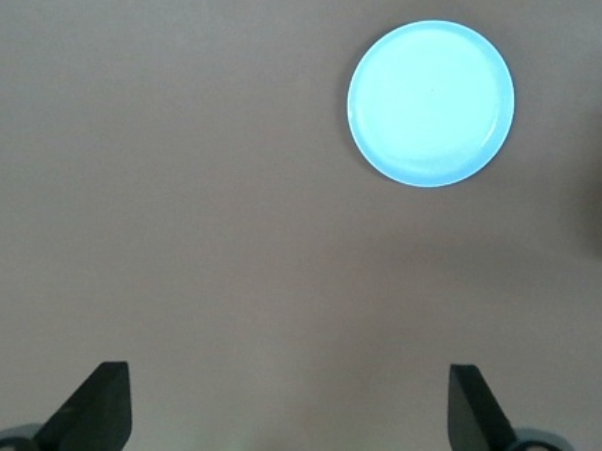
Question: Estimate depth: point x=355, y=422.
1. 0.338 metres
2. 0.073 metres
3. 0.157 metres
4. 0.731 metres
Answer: 4. 0.731 metres

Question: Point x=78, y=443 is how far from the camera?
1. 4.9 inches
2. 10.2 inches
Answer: 1. 4.9 inches

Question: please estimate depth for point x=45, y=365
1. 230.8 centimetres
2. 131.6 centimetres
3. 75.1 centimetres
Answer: 3. 75.1 centimetres

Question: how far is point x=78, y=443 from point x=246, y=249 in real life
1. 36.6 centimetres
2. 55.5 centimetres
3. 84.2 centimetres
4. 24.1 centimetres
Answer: 2. 55.5 centimetres

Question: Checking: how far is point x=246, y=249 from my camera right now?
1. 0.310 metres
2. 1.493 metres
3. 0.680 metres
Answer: 3. 0.680 metres

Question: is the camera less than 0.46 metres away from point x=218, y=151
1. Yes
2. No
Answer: 2. No

